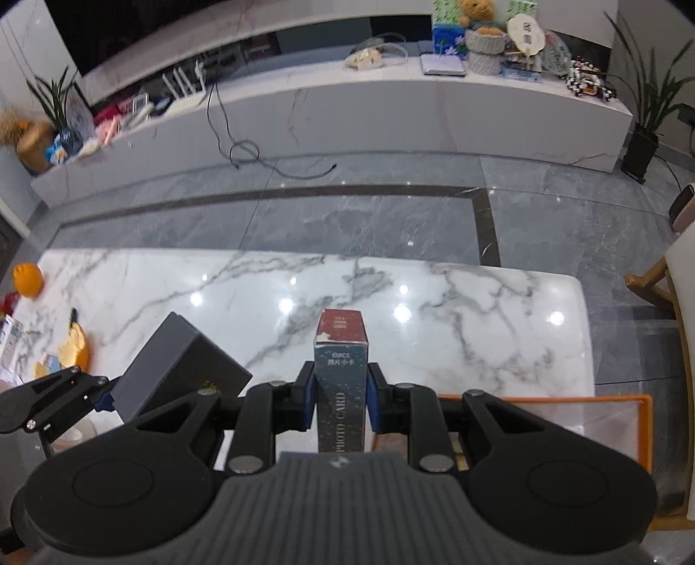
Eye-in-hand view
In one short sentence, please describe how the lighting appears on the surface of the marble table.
Several bright spots of light are reflected on the glossy tabletop.
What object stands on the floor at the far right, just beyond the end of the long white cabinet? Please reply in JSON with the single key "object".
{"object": "potted plant"}
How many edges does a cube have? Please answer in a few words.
Twelve edges
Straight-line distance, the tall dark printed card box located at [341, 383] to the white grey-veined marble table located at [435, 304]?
approx. 245 millimeters
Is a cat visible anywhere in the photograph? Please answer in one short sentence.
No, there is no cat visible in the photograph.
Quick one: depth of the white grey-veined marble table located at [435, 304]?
approx. 336 millimeters
